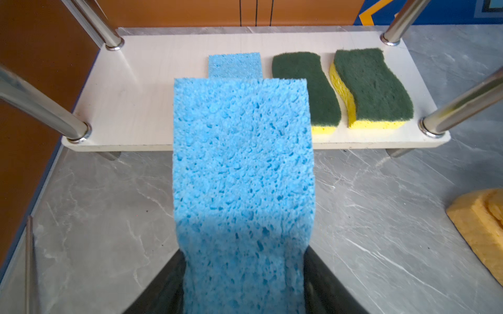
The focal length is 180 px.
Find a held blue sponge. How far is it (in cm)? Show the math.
Position in the image: (242, 168)
Endpoints: (172, 183), (314, 183)
Apparent size = 314 - 172 = 142 px
Physical size ~ 7.3 cm
Depth = focal length * physical size / apparent size = 180 * 7.3 / 142 = 9.3 cm
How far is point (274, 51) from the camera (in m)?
0.284
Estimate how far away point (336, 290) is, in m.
0.064
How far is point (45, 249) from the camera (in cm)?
24.2
